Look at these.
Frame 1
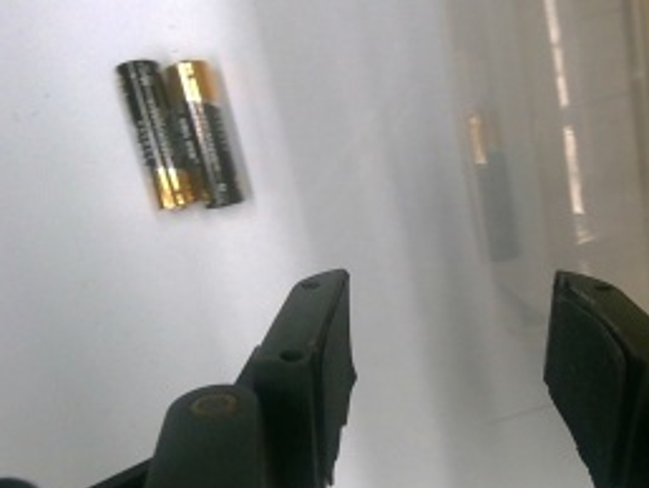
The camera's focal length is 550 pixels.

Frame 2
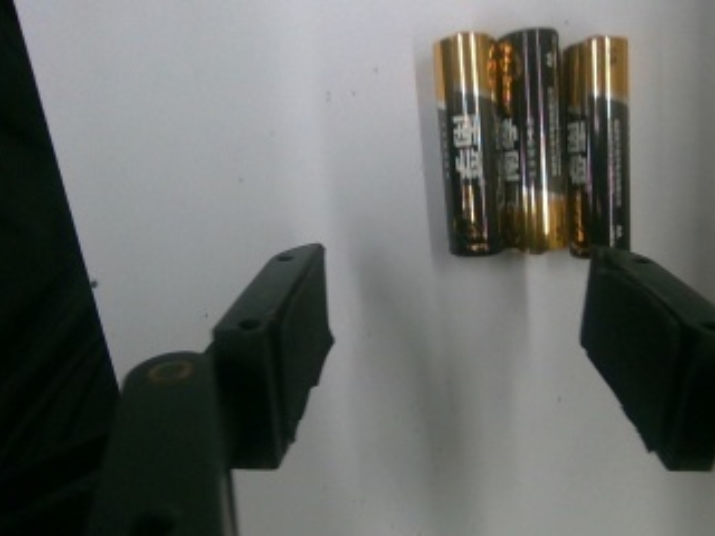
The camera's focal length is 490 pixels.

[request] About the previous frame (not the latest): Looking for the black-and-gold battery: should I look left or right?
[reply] left
